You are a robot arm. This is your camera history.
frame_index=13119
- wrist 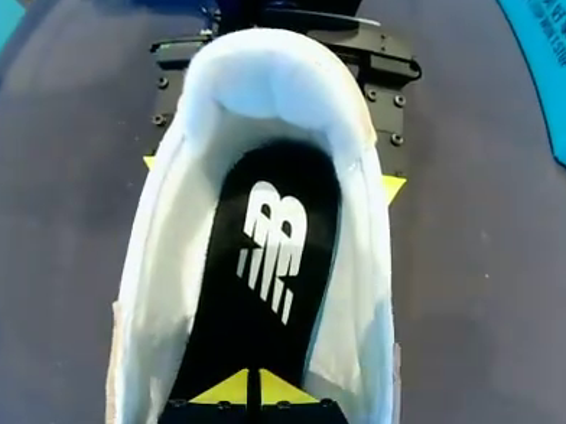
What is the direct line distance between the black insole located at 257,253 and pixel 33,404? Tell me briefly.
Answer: Roughly 22.3 cm in a straight line.
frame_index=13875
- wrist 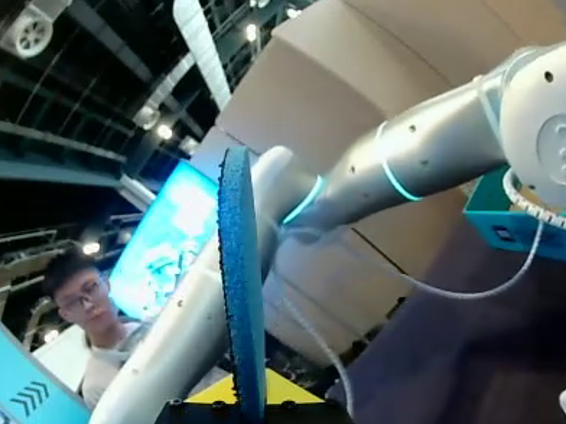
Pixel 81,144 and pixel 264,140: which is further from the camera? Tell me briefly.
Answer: Looks like pixel 81,144.
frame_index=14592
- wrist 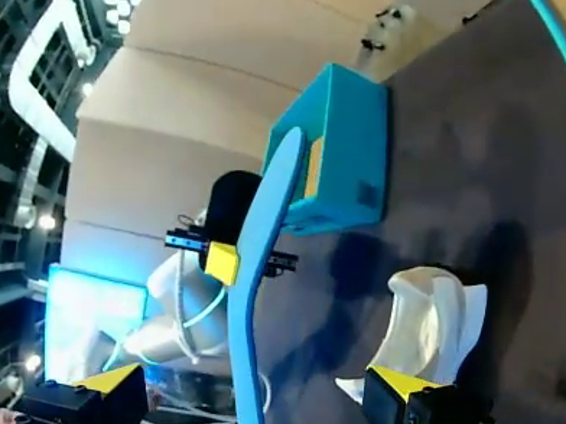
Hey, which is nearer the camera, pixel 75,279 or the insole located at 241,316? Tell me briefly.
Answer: the insole located at 241,316
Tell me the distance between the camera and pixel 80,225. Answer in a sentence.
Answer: It's about 170.7 cm away.
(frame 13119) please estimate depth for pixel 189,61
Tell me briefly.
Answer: Approximately 13.1 cm.
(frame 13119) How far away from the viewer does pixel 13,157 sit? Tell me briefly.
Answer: Roughly 19.0 cm.
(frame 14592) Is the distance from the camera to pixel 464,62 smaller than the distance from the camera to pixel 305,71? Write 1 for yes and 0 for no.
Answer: 1
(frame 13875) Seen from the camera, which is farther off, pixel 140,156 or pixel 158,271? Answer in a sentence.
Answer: The farther one is pixel 140,156.
